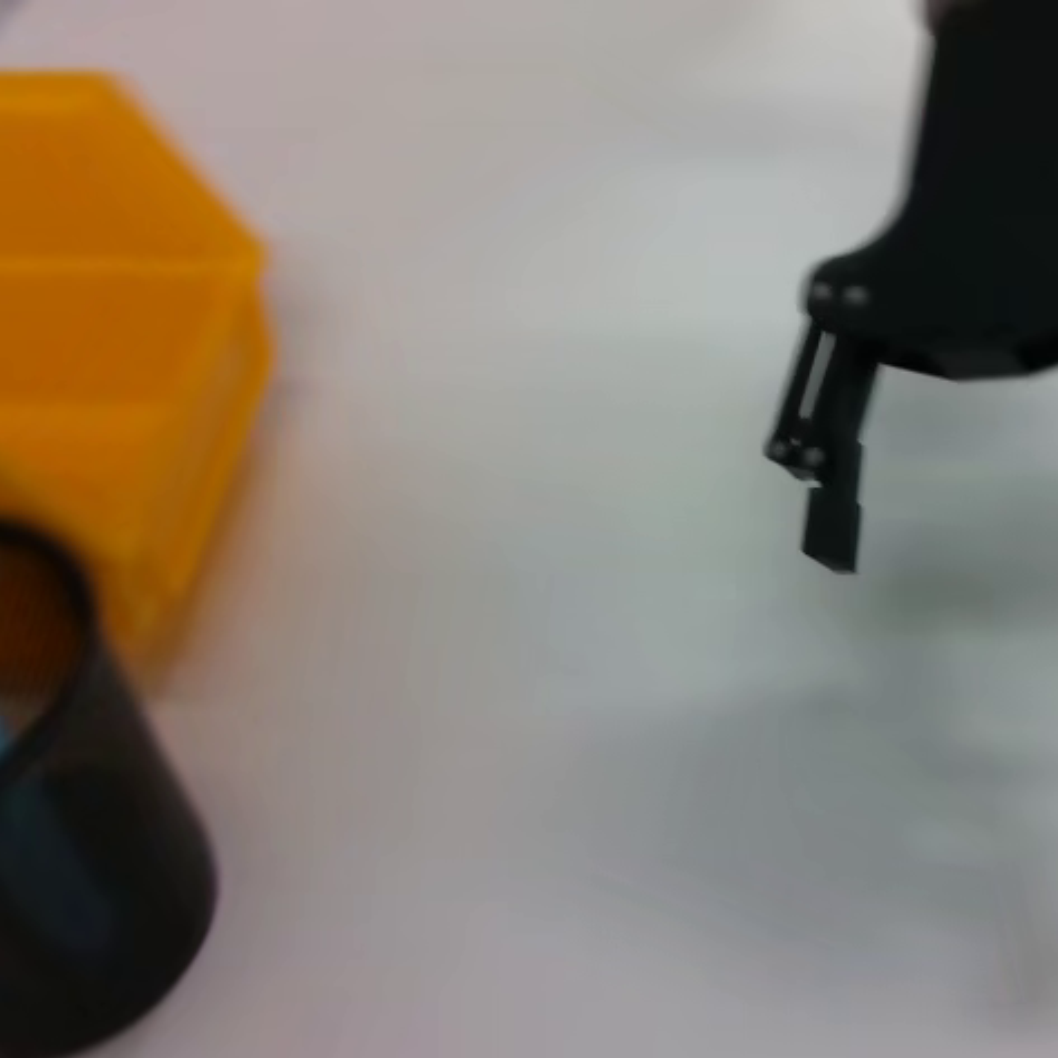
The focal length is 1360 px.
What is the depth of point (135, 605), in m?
0.364
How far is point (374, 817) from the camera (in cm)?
36.6
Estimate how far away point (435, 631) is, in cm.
41.1
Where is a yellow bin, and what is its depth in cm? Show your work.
Location: (128, 318)
Endpoints: (130, 99), (130, 645)
Span in the image = 645 − 99 = 546 px
Real span ≈ 16.6 cm
Distance from the camera = focal length × real span ÷ span in the image = 1360 × 16.6 ÷ 546 = 41.3 cm
